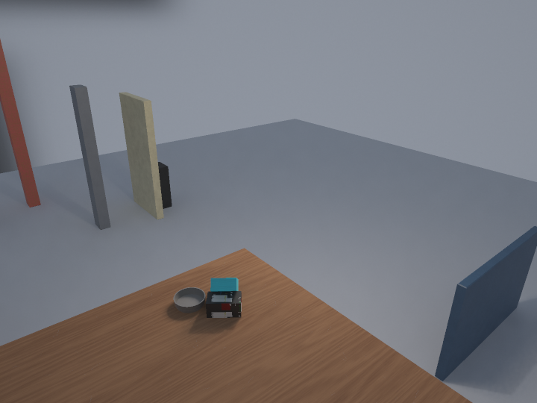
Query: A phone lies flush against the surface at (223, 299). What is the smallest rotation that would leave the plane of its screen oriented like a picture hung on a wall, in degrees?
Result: 89 deg
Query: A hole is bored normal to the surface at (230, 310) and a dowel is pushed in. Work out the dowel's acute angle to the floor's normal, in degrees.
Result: 90 deg
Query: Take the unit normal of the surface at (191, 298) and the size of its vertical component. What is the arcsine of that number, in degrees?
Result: 89 deg
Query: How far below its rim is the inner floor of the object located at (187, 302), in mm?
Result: 19 millimeters
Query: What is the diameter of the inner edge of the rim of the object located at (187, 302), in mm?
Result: 79 millimeters
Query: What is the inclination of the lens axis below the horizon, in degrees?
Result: 24 deg
